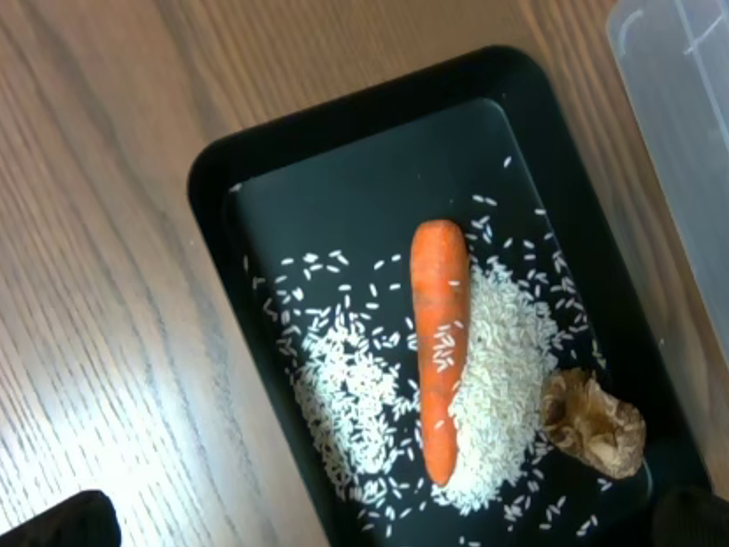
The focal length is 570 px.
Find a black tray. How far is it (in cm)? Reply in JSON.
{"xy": [320, 183], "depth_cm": 30.8}
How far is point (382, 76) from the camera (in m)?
0.318
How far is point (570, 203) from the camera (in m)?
0.311
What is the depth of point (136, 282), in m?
0.296
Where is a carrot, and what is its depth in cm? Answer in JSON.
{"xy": [441, 261], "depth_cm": 29.0}
